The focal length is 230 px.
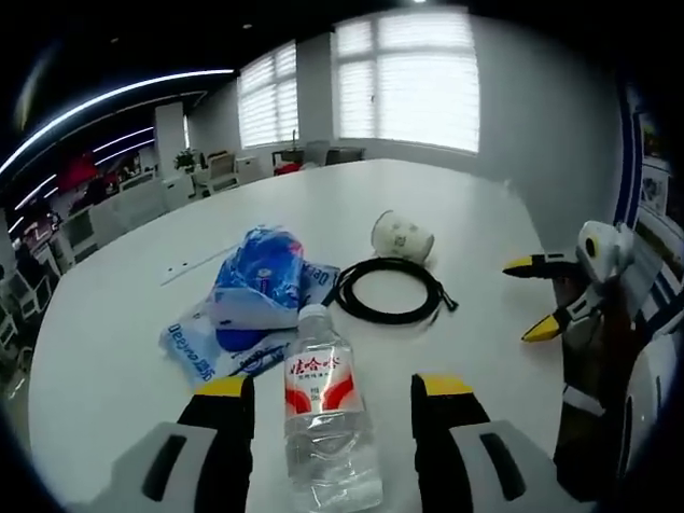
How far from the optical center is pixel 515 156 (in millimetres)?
1434

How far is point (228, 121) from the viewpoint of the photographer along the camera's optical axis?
3463mm

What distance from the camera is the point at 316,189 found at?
778 mm

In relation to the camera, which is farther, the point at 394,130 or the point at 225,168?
the point at 225,168

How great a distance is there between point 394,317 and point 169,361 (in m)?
0.268

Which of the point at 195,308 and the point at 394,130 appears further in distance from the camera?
the point at 394,130

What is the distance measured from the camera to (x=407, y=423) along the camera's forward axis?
14.5 centimetres

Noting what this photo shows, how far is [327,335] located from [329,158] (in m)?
2.411

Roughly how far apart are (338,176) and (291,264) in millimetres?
816

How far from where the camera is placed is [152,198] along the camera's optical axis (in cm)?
85.2

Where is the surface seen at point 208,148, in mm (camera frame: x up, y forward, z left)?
(2524, 4146, 3034)

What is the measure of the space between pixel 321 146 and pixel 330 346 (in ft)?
8.778

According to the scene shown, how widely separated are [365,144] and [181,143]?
12.716 ft

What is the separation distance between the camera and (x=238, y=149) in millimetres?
3581

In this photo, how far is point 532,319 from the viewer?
0.743ft

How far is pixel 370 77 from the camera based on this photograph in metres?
1.976

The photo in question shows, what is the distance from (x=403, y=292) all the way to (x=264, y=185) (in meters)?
0.790

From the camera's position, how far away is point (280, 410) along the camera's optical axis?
15.8 centimetres

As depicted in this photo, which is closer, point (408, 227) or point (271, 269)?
point (271, 269)

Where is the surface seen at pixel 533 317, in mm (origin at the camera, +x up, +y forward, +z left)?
(-81, 230, -273)

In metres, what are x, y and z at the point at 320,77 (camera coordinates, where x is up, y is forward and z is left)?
(2.287, 2.227, 0.267)

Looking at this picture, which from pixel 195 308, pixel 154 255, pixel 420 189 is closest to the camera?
pixel 195 308

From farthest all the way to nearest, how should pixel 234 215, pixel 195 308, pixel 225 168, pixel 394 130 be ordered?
pixel 225 168 → pixel 394 130 → pixel 234 215 → pixel 195 308
